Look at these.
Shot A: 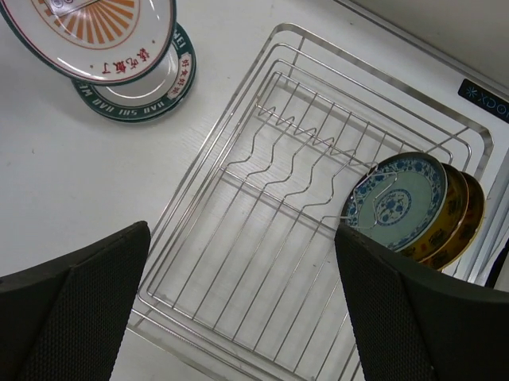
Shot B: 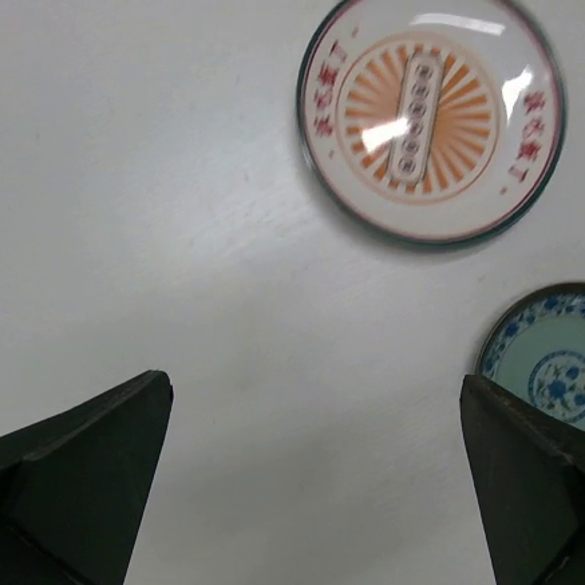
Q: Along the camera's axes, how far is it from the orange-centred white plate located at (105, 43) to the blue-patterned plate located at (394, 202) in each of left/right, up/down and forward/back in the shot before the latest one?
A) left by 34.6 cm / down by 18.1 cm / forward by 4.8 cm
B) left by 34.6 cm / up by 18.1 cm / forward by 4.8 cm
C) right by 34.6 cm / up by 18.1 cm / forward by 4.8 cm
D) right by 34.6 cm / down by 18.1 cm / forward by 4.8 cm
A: D) right by 34.6 cm / down by 18.1 cm / forward by 4.8 cm
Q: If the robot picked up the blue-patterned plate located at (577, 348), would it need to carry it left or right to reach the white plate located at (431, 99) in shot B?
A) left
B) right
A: A) left
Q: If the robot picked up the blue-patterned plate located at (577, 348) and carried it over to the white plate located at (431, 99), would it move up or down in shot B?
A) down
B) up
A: B) up
